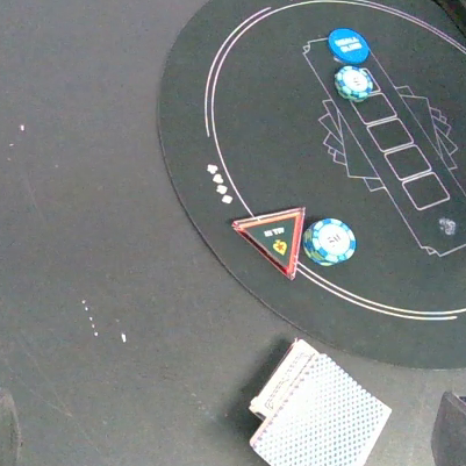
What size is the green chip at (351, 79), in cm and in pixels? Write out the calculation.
Actual size ≈ 4.3 cm
Endpoints: (346, 67), (362, 102)
Size in the image = √((362 - 346)² + (102 - 67)²) = 38 px
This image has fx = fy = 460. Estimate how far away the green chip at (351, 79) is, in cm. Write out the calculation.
Depth = focal length × actual size / size in the image = 460 × 4.3 / 38 = 52.1 cm
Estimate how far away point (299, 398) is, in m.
0.317
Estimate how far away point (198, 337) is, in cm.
35.7
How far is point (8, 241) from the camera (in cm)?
35.2
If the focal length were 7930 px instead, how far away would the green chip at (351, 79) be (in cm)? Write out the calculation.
Depth = focal length × actual size / size in the image = 7930 × 4.3 / 38 = 897.3 cm
